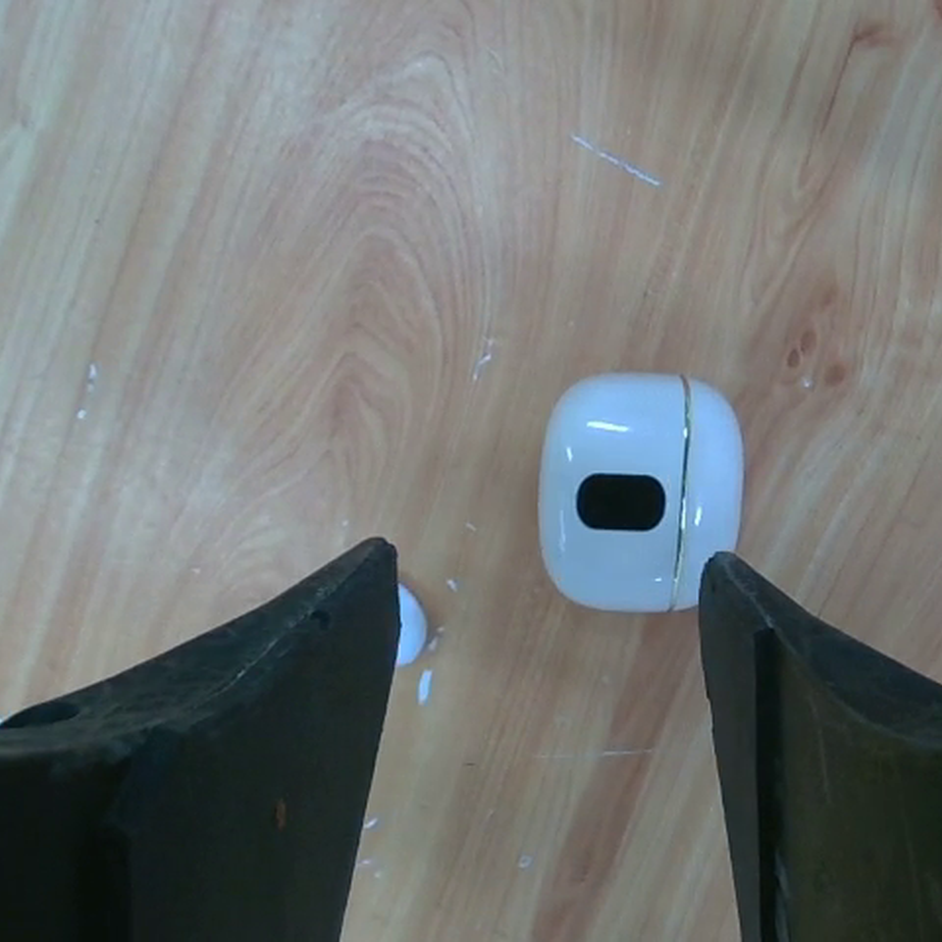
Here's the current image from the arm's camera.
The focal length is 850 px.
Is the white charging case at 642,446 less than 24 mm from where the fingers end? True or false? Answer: false
